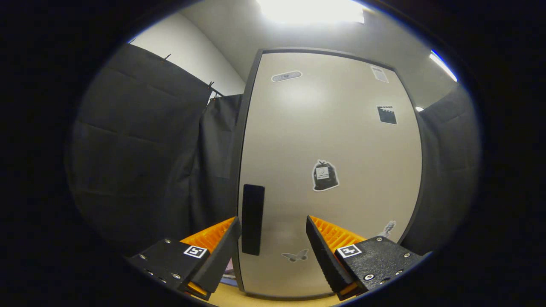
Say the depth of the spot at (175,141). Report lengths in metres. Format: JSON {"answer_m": 0.755}
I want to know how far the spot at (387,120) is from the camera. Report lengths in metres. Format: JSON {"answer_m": 0.174}
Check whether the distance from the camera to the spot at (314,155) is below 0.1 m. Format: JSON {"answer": false}
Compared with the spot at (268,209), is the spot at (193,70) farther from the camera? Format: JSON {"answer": true}
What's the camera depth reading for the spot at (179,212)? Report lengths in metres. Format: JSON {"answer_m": 0.651}
